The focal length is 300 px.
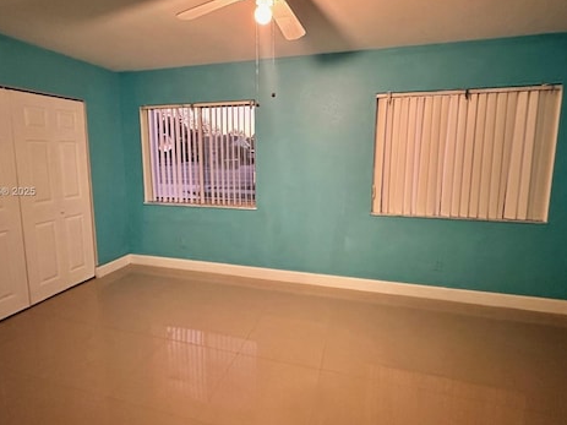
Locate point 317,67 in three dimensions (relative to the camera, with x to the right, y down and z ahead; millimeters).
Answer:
(351, -1527, 3076)

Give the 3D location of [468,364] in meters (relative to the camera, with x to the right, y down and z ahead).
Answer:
(1.31, 1.07, 2.30)

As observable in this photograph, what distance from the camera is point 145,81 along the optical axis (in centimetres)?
358

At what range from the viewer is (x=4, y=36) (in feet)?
7.86

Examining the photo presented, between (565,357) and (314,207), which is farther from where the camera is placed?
(314,207)

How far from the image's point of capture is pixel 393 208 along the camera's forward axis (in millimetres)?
3206

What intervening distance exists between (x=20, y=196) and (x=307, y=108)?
2920mm

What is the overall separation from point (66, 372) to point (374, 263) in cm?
281

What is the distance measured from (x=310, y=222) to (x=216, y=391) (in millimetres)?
1926

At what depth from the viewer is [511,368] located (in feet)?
7.45

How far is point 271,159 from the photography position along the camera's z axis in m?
3.39

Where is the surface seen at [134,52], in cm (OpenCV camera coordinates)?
(-151, -162, 286)

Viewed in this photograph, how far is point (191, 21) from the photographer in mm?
2184

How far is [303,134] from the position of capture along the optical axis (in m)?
3.25

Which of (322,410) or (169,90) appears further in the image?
(169,90)

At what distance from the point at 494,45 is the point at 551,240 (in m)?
1.84

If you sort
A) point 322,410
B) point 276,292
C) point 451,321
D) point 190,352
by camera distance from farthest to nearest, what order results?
point 276,292, point 451,321, point 190,352, point 322,410

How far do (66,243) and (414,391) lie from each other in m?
3.49

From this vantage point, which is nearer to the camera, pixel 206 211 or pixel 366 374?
pixel 366 374

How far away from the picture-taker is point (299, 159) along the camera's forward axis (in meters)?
3.31

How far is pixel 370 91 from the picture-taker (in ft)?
9.87

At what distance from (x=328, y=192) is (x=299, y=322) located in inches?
53.6

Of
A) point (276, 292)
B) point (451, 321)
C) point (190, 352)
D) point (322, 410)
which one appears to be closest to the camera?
point (322, 410)
